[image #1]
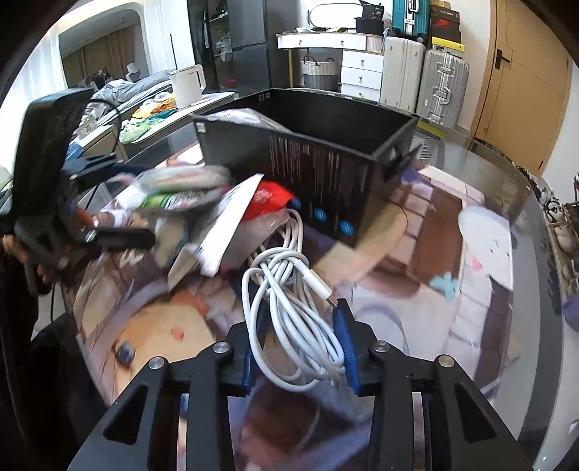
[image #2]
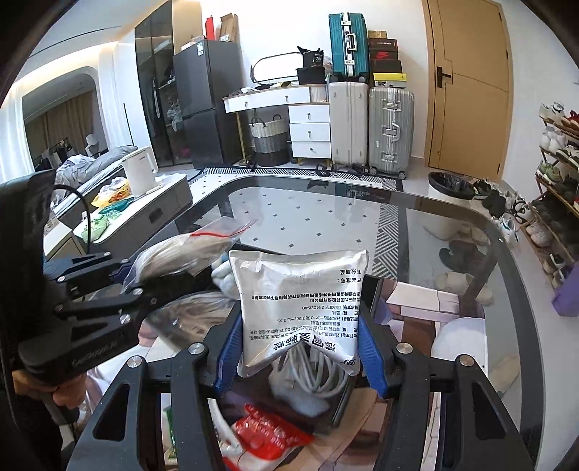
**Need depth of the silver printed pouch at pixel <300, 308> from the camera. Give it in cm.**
Around 10.9 cm

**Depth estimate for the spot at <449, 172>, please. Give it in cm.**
Around 177.0 cm

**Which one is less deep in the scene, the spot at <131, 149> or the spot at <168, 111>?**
The spot at <131, 149>

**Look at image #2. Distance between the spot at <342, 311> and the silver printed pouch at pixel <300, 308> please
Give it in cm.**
Around 2.1 cm

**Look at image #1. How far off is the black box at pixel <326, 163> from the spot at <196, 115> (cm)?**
Around 13.9 cm

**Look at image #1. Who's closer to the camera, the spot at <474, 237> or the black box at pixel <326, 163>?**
The black box at pixel <326, 163>

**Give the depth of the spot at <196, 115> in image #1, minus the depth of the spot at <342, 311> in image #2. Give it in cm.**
5.6 cm

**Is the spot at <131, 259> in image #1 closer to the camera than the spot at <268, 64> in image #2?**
Yep

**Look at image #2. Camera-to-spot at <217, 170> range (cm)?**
Around 211.5 cm

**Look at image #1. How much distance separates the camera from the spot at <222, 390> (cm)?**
Around 6.0 cm

